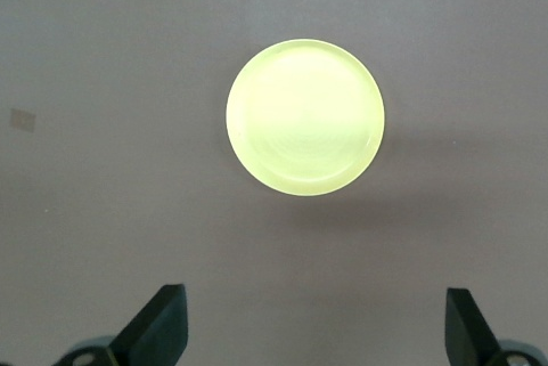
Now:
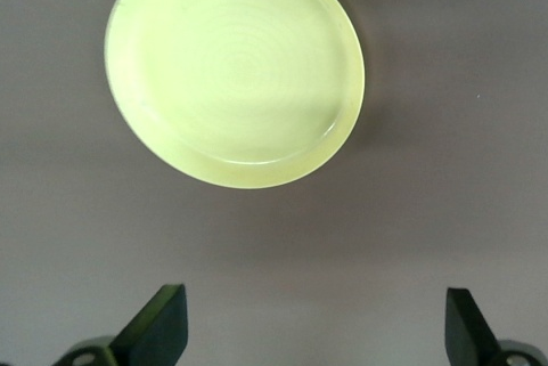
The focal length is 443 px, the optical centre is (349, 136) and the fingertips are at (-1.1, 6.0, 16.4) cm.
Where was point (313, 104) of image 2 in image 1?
[349, 141]
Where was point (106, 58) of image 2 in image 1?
[227, 100]
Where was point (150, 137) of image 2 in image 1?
[241, 155]
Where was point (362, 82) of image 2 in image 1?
[382, 127]
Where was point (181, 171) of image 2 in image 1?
[257, 179]
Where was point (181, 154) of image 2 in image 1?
[258, 169]
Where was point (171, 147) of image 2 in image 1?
[253, 163]
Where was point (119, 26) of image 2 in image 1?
[238, 83]
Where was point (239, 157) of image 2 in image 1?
[296, 175]
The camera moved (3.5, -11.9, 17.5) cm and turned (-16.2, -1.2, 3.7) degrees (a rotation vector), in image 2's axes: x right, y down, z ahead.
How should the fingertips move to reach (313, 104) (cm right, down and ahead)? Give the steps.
Same point in image 1: (349, 141)
Lens distortion: small
Without the rotation = (349, 141) rotated by (16.2, 1.2, -3.7) degrees = (355, 12)
Parallax in y = 12 − 104 = -92 px
Pixels from centre = 12 − 136 = -124 px
Depth = (focal length × move down − pixels from centre × move ahead) ÷ parallax = (443 × (-11.9) − (-124) × 17.5) ÷ (-92) = (-5271.7 − (-2170)) ÷ (-92) = -3101.7 ÷ (-92) = 33.7 cm
Right of the camera = (x − centre x) × depth ÷ focal length = (313 − 349) × 33.7 ÷ 443 = -2.7 cm
Down from the camera = (y − centre y) × depth ÷ focal length = (104 − 136) × 33.7 ÷ 443 = -2.4 cm
Offset = (right, down, depth) − fingertips = (-2.7, -2.4, 33.7) − (-1.1, 6.0, 16.4) = (-1.6, -8.4, 17.3) cm
Between the fingers? no
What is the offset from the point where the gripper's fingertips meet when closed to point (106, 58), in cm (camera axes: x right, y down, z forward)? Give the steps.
Same point in image 1: (227, 100)
Lens distortion: small
Without the rotation = (227, 100) rotated by (16.2, 1.2, -3.7) degrees = (223, -24)
Parallax in x = 223 − 106 = 117 px
Pixels from centre = 223 − 349 = -126 px
Depth = (focal length × move right − pixels from centre × move ahead) ÷ parallax = (443 × 3.5 − (-126) × 17.5) ÷ 117 = (1550.5 − (-2205)) ÷ 117 = 3755.5 ÷ 117 = 32.1 cm
Right of the camera ≈ -17.8 cm
Down from the camera ≈ -5.7 cm
Offset = (right, down, depth) − fingertips = (-17.8, -5.7, 32.1) − (-1.1, 6.0, 16.4) = (-16.7, -11.7, 15.7) cm
Between the fingers? no
